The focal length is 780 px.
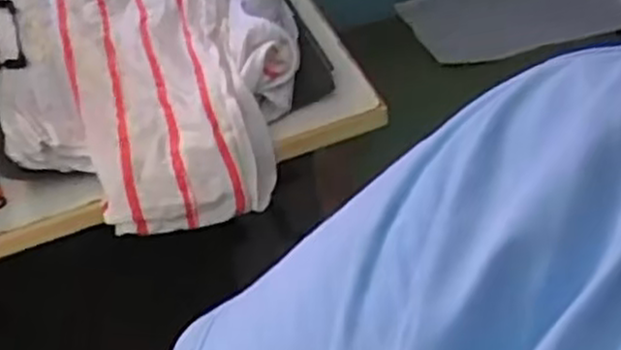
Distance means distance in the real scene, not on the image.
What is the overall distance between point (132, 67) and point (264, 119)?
11.8 centimetres

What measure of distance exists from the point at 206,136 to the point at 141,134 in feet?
0.16

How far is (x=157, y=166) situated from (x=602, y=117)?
0.35 metres

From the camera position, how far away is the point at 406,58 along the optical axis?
974 millimetres

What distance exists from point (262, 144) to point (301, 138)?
29 mm

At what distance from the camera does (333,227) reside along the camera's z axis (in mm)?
308

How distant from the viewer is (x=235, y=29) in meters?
0.55

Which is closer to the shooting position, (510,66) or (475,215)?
(475,215)

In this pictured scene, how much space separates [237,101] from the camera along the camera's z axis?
1.701 ft

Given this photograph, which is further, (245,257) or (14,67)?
(245,257)

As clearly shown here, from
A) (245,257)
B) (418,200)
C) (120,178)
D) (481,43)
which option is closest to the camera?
(418,200)

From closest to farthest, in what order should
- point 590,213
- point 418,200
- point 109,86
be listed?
1. point 590,213
2. point 418,200
3. point 109,86

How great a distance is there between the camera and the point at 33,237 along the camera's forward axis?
503 millimetres

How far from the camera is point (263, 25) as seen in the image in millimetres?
519

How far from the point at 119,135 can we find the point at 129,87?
51mm

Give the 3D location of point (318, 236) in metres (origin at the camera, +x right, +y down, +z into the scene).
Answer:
(0.003, 0.025, 0.319)

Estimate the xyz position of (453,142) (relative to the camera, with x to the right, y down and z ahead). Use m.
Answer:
(0.047, -0.011, 0.257)

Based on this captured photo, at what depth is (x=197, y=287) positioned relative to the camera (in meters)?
0.97

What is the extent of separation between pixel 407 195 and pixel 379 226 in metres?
0.01

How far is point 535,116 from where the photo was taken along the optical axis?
23.3cm

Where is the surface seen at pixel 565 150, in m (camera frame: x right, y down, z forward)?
(0.072, -0.007, 0.219)

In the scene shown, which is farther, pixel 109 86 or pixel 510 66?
pixel 510 66

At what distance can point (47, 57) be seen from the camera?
0.59 meters
